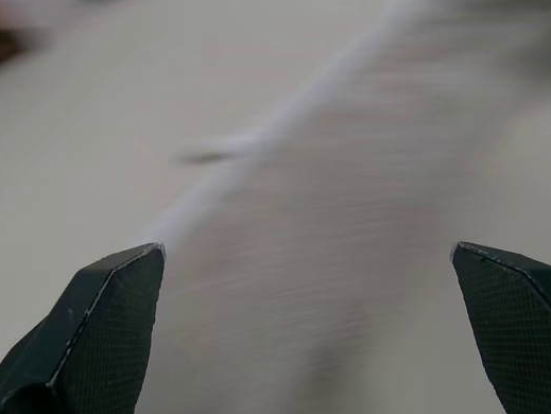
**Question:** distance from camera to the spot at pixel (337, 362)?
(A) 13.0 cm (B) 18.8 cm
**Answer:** A

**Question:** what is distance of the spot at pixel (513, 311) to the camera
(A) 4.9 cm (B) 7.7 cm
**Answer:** B

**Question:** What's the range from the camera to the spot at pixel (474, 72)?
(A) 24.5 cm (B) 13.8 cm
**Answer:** A

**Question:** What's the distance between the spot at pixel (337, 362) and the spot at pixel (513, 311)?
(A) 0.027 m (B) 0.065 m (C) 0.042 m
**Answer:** B

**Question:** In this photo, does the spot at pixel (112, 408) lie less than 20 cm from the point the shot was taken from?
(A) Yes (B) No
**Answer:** A

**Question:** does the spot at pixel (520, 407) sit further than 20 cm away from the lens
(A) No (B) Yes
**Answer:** A

